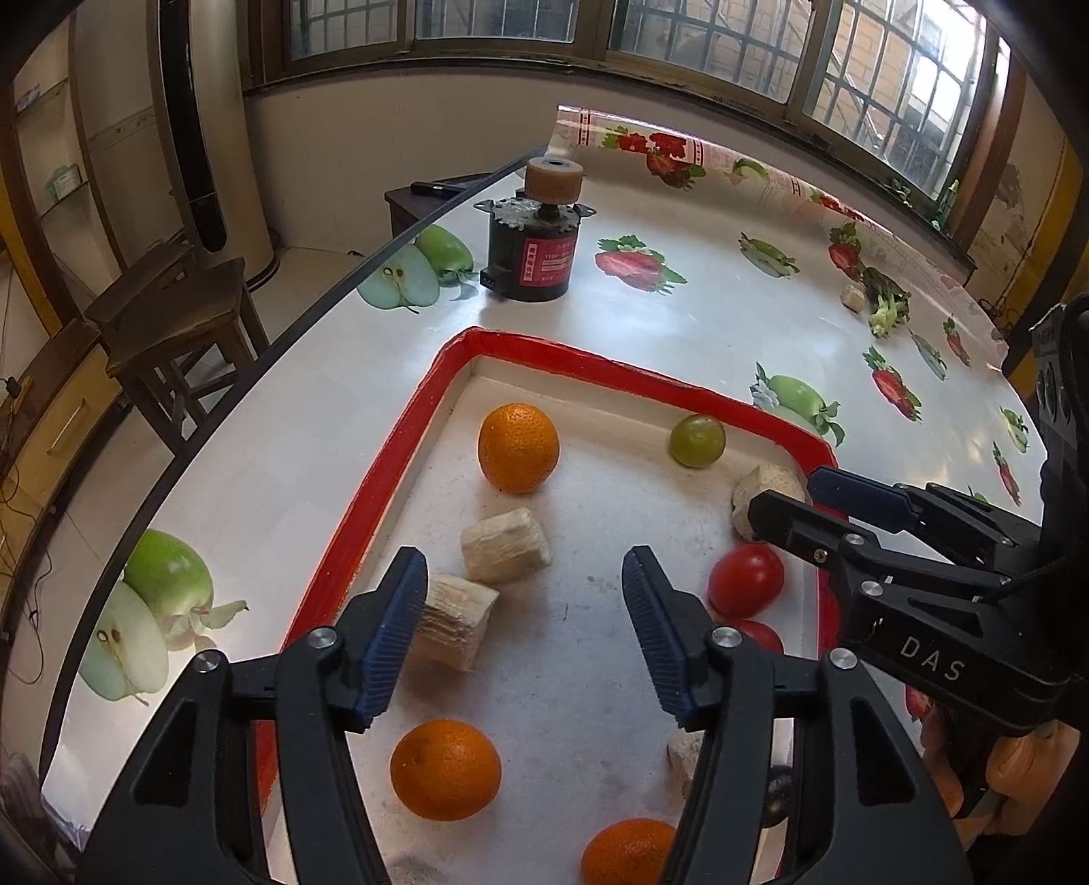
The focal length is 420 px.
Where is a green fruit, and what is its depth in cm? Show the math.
Pixel: (697, 440)
Edges: (696, 414), (696, 468)
Span in the image = 468 − 414 = 54 px
True span ≈ 2.5 cm
Distance = focal length × true span / span in the image = 420 × 2.5 / 54 = 19.4 cm
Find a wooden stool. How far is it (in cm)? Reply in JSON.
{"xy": [213, 320], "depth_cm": 66.4}
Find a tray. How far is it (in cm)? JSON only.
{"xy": [561, 692], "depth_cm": 13.4}
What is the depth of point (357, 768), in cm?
10.8
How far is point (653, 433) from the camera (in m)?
0.205
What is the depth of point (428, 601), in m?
0.126
